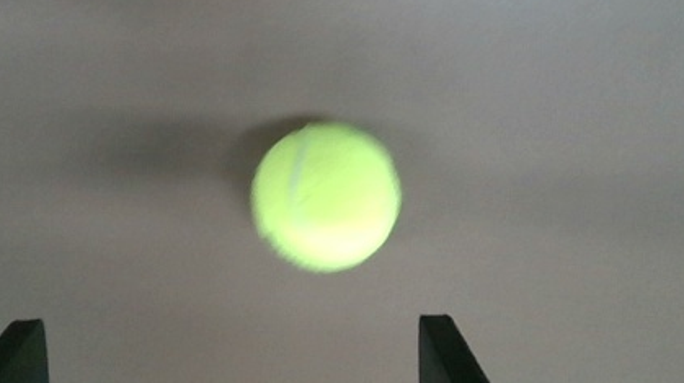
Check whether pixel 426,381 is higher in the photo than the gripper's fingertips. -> no
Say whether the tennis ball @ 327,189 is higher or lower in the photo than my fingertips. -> higher
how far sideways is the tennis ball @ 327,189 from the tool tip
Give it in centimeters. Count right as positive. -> 3.4
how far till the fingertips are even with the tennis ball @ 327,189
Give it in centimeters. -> 10.9
